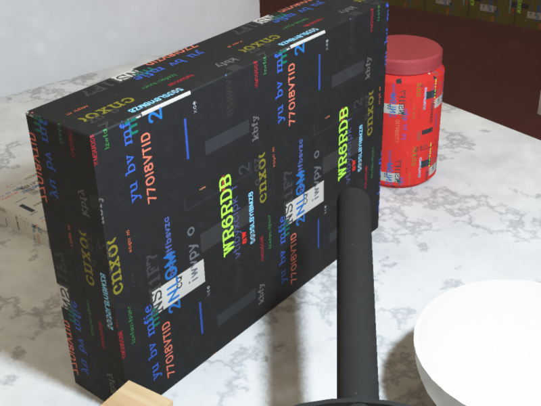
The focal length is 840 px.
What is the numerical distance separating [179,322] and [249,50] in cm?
18.6

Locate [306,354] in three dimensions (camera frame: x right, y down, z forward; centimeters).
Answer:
(2.6, 10.8, 59.6)

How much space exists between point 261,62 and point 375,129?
0.174 metres

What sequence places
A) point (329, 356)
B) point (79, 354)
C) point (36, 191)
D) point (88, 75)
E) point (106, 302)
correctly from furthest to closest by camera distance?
1. point (88, 75)
2. point (36, 191)
3. point (329, 356)
4. point (79, 354)
5. point (106, 302)

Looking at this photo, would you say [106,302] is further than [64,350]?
No

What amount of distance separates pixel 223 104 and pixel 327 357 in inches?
7.80

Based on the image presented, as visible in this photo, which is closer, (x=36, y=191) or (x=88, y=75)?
(x=36, y=191)

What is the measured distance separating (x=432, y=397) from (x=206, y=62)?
0.251 meters

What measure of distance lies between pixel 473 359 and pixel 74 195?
289 mm

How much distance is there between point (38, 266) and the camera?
70.0 cm

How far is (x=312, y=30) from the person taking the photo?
23.00 inches

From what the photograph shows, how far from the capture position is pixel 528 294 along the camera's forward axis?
57.3 cm

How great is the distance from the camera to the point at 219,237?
0.560m

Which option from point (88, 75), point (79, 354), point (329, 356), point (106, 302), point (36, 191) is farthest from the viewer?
point (88, 75)

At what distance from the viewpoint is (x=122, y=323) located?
508 mm

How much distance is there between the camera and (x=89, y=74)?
1080 mm

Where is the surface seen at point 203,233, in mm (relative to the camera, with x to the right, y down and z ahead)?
(-43, 20, 545)

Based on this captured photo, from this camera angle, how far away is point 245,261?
593mm

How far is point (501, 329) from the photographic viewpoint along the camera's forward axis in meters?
0.579

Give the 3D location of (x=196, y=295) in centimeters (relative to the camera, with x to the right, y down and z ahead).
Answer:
(-5.0, 6.2, 55.9)

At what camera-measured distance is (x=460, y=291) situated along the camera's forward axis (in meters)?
0.567

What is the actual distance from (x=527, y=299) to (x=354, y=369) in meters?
0.193
